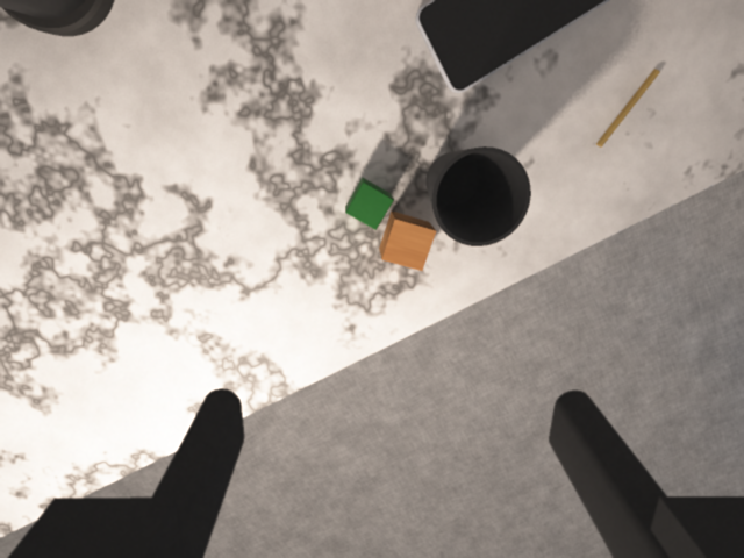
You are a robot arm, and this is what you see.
- How far in the gripper's pointing direction does the cube seen at (369, 204) lie beyond the fingertips?
[A] 29.4 cm [B] 50.1 cm
- A
- How far ahead along the tool axis is the phone from the TCP?
[A] 32.0 cm [B] 22.4 cm
- A
- how much left or right till im lined up with the cube seen at (369, 204)
Use centimeters.
- 0.3 cm to the left.
- Is the cup left or right of the gripper, and by how much?
[A] 9.3 cm to the right [B] 9.3 cm to the left
- A
- How far forward until the jaws are level with the driver bit?
[A] 8.9 cm [B] 32.6 cm [C] 13.7 cm [D] 21.1 cm
- B
- how far is the phone off the gripper centerline, left or right?
[A] 9.5 cm to the right [B] 9.5 cm to the left
- A
- how far is the block seen at (407, 241) away from the gripper tips
[A] 29.1 cm [B] 19.7 cm
- A
